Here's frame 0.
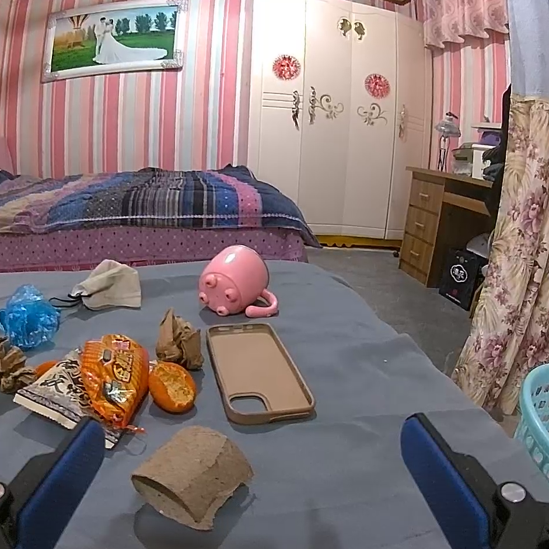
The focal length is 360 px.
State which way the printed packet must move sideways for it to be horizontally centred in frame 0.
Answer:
right
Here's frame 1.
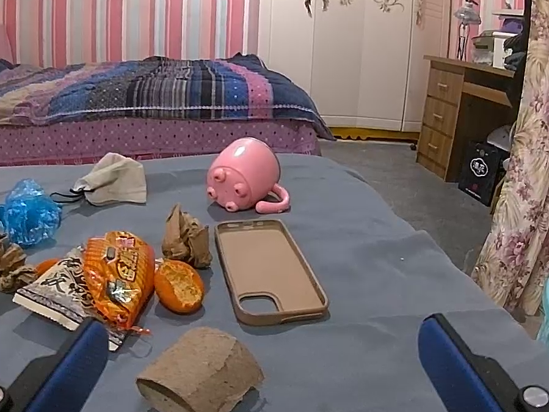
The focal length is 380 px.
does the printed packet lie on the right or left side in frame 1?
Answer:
left
